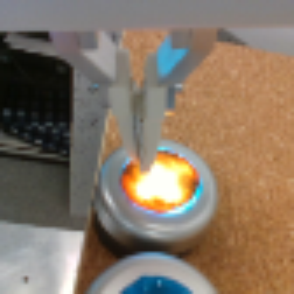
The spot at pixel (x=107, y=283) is 1.5 in above the table.
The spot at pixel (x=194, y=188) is 1.5 in above the table.
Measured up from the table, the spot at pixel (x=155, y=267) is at 1.5 in.
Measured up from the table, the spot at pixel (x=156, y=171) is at 1.6 in.
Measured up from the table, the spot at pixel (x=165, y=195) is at 1.5 in.
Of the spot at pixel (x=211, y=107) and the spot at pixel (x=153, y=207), the spot at pixel (x=153, y=207) is higher.
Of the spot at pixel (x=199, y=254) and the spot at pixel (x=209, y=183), the spot at pixel (x=199, y=254) is lower.
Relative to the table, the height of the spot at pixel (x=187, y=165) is 1.6 in.
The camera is 7.8 in above the table.
